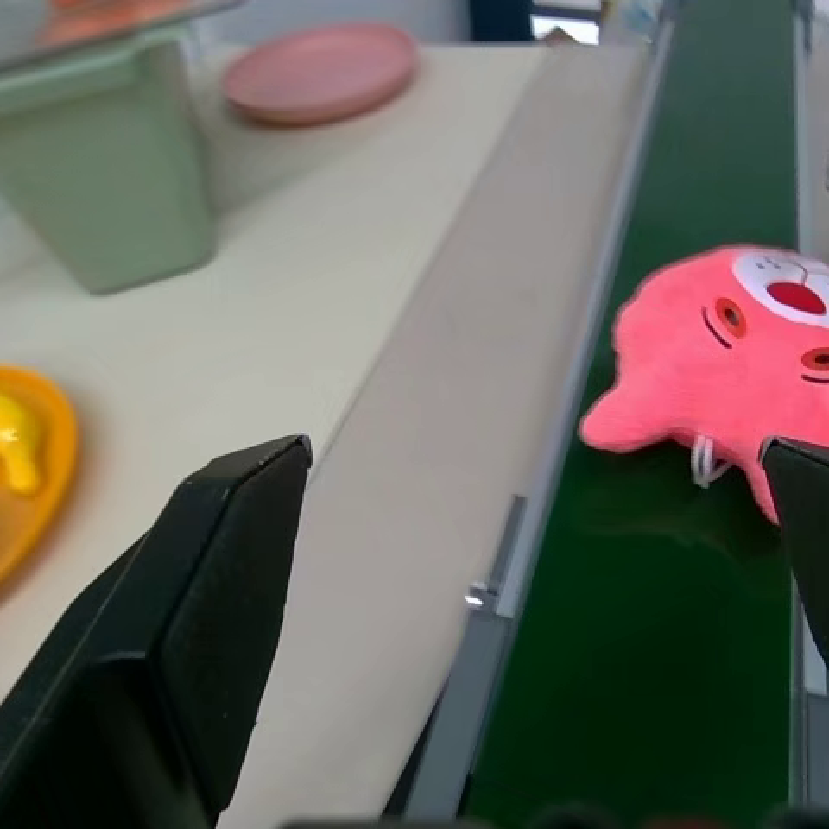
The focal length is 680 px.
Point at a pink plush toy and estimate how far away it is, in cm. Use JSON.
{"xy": [746, 346], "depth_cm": 22.3}
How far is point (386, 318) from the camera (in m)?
0.425
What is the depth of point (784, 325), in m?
0.220
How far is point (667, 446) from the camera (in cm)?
24.8
